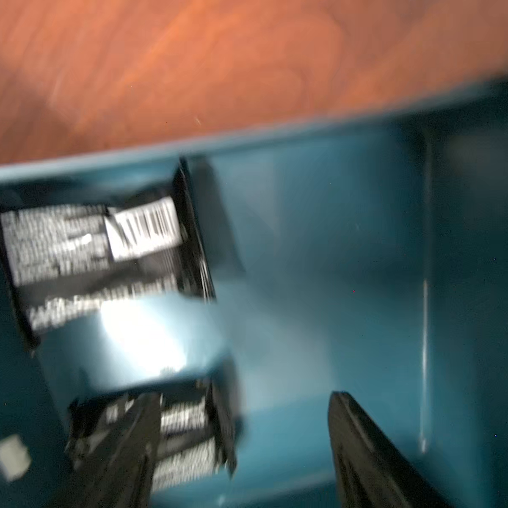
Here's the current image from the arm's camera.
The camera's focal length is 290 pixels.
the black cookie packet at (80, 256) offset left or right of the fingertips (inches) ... left 2.4
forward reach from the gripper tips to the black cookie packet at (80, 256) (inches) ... 1.0
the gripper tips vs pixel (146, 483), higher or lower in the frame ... higher
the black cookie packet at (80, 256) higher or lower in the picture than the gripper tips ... higher
